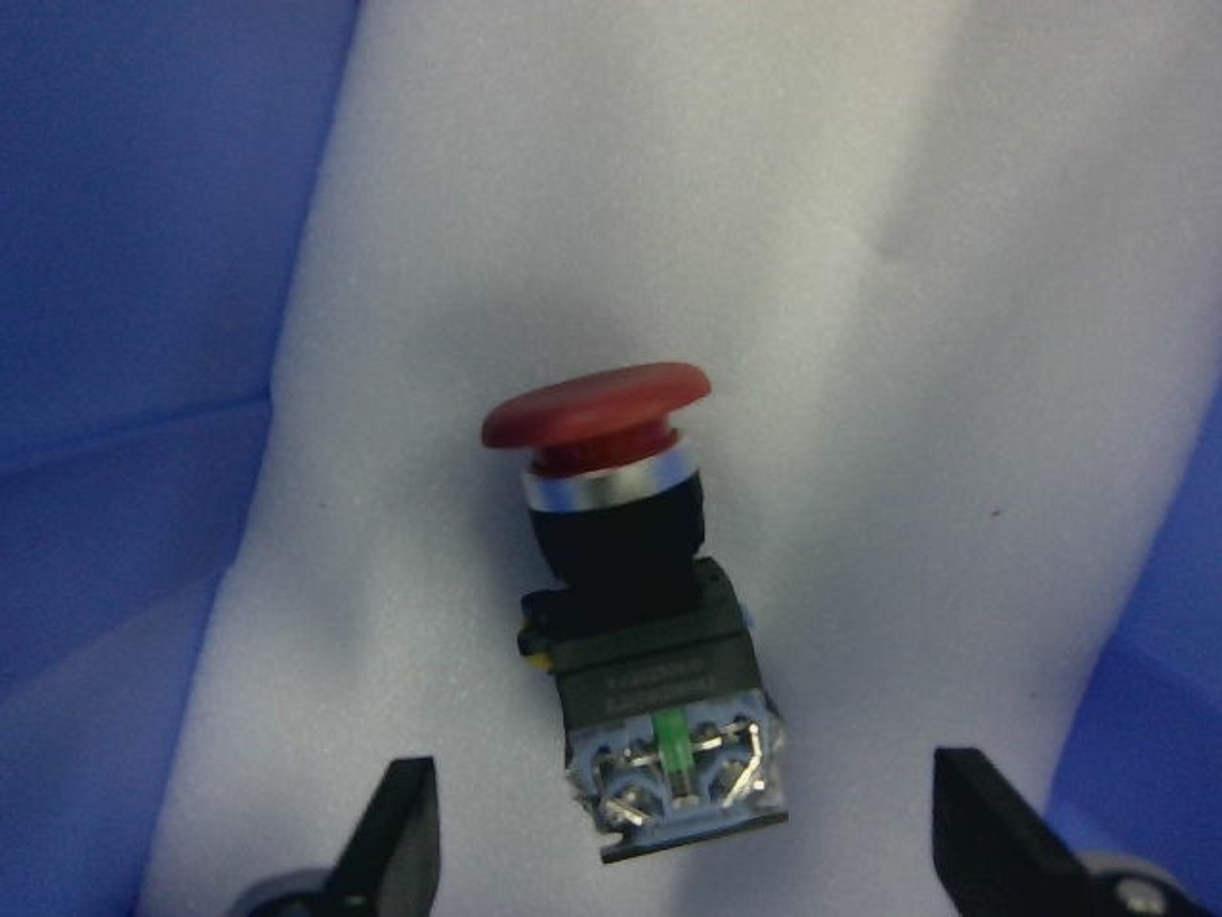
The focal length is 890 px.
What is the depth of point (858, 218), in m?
0.17
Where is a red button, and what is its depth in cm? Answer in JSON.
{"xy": [596, 421], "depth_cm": 13.5}
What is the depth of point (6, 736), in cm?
11.1
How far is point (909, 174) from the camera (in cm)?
16.6
